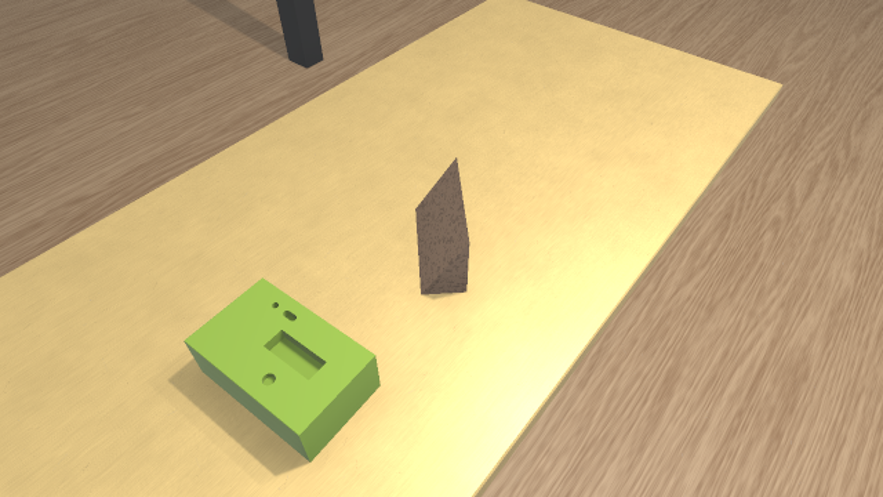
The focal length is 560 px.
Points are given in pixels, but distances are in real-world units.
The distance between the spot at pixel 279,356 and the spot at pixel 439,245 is 21 cm.
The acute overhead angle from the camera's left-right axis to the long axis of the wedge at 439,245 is 86 degrees.
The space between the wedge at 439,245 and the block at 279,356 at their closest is 11 cm.
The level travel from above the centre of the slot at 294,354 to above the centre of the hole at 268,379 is 3 cm.
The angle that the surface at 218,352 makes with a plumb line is 90 degrees.
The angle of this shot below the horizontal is 47 degrees.
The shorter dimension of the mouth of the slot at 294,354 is 2 cm.
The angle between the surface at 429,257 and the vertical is 33 degrees.
